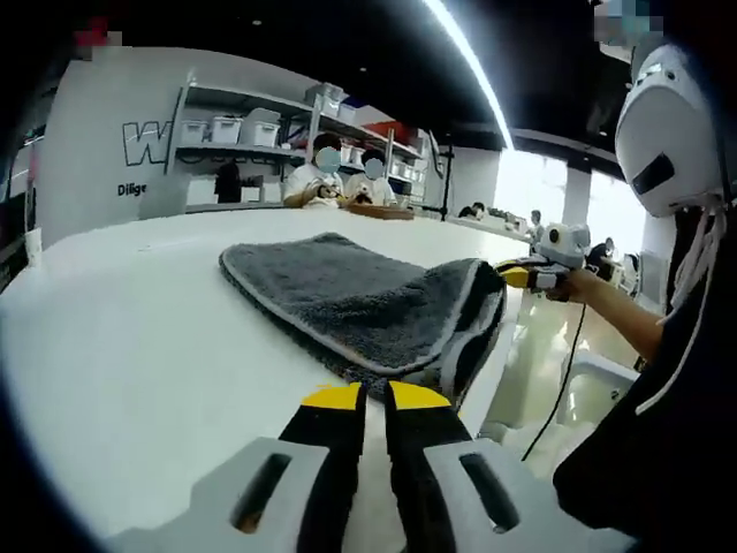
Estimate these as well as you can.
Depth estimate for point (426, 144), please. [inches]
About 184.9 in

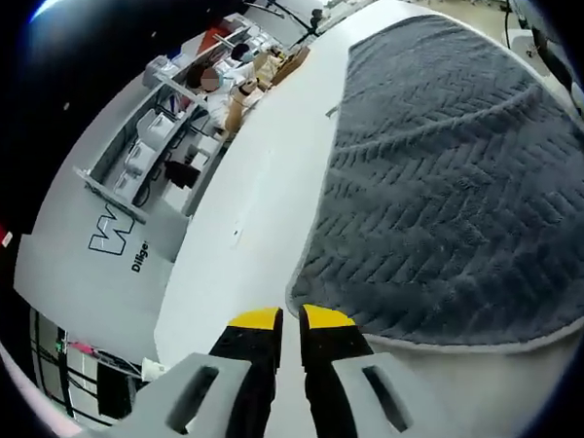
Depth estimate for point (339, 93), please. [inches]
About 14.9 in

